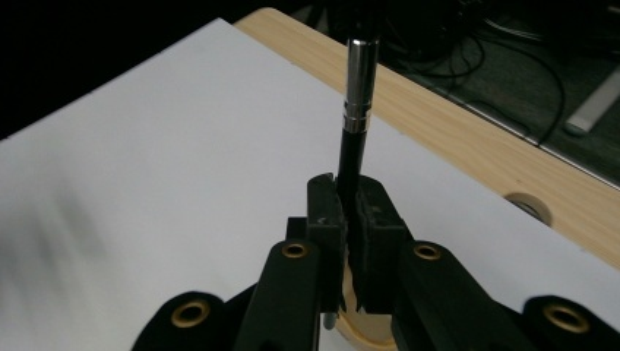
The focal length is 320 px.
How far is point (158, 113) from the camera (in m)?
0.45
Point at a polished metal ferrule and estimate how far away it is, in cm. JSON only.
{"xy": [363, 48], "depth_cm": 6.9}
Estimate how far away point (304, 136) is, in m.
0.39
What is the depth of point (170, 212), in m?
0.36
